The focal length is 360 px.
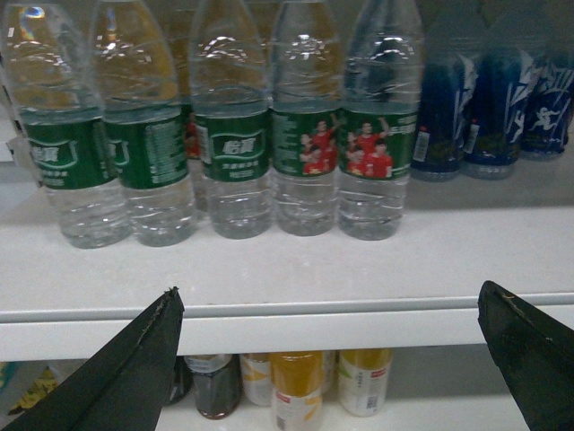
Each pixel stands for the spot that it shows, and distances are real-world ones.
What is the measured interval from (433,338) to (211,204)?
0.221 m

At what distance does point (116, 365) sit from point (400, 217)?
1.009 ft

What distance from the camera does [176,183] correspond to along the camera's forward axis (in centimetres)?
31.1

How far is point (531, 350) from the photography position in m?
0.080

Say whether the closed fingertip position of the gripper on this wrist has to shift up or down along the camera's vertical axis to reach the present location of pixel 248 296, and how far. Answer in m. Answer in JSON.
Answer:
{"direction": "down", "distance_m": 0.031}

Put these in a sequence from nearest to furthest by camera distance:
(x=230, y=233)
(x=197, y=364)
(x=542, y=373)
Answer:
(x=542, y=373) < (x=230, y=233) < (x=197, y=364)

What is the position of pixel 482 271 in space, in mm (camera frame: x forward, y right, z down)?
(295, 154, 38)

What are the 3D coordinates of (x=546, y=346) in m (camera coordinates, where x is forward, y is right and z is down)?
(0.076, 0.053, 0.025)

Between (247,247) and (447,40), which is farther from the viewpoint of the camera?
(447,40)

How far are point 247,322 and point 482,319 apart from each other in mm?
188

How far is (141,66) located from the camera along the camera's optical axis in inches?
10.34

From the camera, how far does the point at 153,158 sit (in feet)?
0.948

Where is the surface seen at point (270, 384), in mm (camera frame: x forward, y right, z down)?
(475, -32, 209)

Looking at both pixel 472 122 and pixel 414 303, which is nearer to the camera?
pixel 414 303

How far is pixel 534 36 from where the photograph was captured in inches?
15.33

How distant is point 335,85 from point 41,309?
279 mm

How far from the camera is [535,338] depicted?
0.079m

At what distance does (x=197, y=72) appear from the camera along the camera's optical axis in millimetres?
279

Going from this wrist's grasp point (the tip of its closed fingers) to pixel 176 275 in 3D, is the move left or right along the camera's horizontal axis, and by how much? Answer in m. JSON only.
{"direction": "left", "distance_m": 0.106}

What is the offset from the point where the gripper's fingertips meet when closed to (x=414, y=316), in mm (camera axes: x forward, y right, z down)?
(163, 79, 44)

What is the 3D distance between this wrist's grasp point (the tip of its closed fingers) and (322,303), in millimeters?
169

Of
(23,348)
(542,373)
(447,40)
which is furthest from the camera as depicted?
(447,40)

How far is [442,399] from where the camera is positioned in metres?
0.522

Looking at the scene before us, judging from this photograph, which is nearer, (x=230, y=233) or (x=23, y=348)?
(x=23, y=348)

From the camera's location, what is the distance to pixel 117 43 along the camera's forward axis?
0.842 ft

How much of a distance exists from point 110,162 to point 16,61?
3.59 inches

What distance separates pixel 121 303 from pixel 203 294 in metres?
0.060
